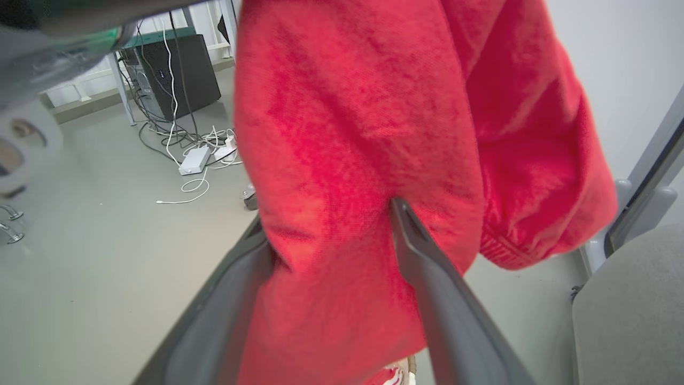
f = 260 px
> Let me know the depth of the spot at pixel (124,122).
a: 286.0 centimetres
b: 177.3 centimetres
b
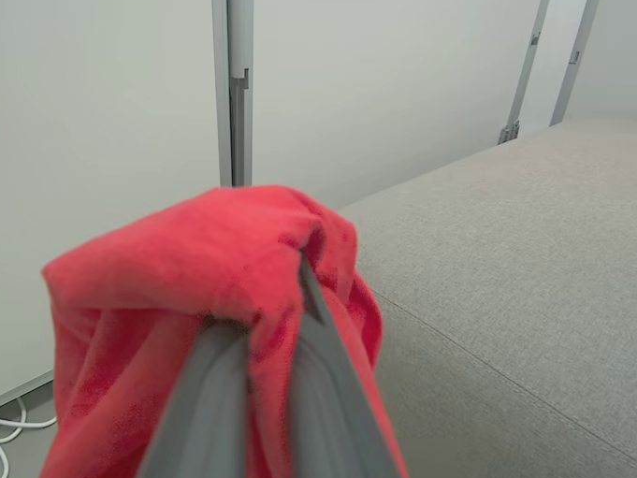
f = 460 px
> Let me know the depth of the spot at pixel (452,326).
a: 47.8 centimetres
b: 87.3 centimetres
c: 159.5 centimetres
a
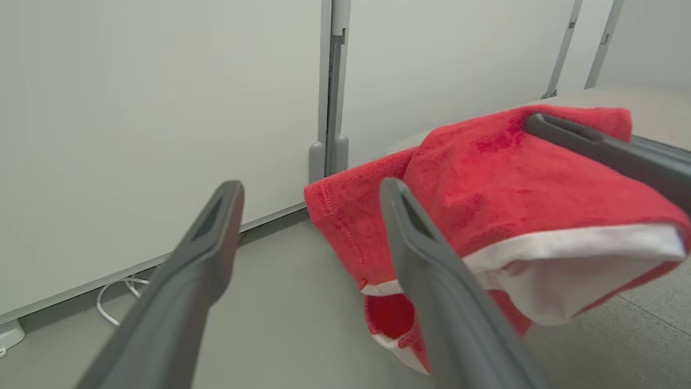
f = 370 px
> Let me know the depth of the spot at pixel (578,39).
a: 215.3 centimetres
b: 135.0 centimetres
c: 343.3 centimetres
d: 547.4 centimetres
b
